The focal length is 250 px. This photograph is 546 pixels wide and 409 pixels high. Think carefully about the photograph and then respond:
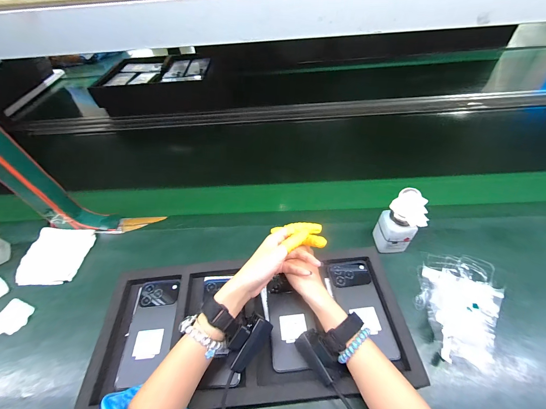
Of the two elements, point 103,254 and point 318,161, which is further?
point 318,161

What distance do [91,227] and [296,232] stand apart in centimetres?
48.4

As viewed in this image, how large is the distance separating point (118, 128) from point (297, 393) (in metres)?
0.97

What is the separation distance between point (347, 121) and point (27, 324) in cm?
118.1

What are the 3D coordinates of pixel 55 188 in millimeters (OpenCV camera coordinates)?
(-448, -33, 512)

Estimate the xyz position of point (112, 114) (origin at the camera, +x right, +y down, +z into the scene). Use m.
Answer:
(-0.631, -0.352, 0.975)

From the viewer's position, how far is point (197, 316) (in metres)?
0.33

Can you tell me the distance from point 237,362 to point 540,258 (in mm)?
652

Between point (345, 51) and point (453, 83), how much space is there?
2.129 feet

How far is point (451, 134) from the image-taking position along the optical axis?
36.64 inches

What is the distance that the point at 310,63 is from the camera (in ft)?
4.92

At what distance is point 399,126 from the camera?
3.447 ft

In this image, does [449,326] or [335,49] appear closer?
[449,326]

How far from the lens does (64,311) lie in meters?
0.45

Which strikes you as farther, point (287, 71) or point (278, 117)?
point (287, 71)

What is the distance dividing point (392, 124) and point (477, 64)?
30.08 inches

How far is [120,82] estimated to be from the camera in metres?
0.93

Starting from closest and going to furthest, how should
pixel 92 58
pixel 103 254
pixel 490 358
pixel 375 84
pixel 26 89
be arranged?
1. pixel 490 358
2. pixel 103 254
3. pixel 26 89
4. pixel 92 58
5. pixel 375 84

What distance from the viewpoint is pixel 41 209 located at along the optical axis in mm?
491

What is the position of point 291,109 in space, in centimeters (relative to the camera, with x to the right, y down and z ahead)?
(8.5, -44.2, 116.0)

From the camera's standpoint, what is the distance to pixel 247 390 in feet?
1.11

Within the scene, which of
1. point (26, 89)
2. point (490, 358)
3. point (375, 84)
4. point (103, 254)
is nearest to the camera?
point (490, 358)

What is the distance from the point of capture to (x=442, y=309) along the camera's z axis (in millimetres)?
422
